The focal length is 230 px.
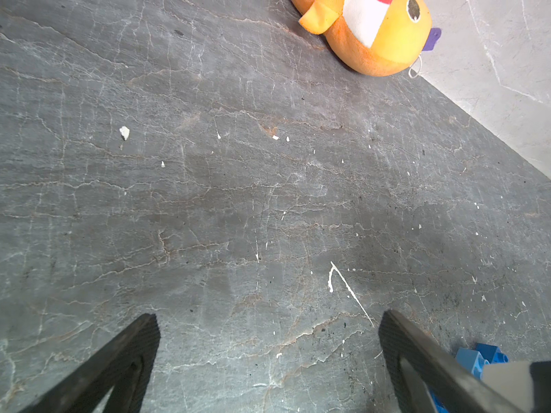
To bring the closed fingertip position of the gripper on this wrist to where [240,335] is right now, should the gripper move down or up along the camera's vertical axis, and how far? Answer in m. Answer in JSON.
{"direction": "down", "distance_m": 0.039}

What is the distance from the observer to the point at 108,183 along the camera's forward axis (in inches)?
6.02

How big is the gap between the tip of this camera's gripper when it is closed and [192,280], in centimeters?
8.5

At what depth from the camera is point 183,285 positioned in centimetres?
15.8

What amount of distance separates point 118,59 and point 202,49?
7.5 centimetres

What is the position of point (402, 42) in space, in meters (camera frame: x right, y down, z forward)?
(0.140, -0.170, 0.254)

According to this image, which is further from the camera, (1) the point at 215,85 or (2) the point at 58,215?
(1) the point at 215,85

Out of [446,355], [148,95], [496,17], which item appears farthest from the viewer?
[496,17]

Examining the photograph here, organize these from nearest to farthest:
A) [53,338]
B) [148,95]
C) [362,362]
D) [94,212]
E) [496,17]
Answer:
[53,338] → [94,212] → [148,95] → [362,362] → [496,17]

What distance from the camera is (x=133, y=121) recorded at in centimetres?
17.0

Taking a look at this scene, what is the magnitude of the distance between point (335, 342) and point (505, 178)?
1.668ft

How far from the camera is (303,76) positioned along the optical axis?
0.899 feet

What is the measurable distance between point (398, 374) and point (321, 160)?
193 millimetres

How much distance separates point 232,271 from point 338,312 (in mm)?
102

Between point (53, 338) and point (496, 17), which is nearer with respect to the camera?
point (53, 338)

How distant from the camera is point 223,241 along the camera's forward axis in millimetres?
179

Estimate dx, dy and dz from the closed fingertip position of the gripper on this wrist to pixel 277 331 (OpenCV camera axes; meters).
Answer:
(0.004, 0.043, 0.083)

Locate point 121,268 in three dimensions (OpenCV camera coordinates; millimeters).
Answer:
(-98, 36, 145)

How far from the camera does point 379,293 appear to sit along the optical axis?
0.778ft

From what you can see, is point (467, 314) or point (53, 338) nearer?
point (53, 338)

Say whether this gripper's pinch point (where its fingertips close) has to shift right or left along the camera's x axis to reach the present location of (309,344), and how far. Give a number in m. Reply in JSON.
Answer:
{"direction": "right", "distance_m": 0.030}

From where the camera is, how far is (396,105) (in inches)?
13.99

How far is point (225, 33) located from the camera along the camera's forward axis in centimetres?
23.5

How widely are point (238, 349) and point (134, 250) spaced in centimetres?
9.5

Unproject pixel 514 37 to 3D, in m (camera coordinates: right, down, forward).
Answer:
(0.389, -0.257, 0.378)

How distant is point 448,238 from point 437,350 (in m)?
0.307

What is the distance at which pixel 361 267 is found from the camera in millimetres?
236
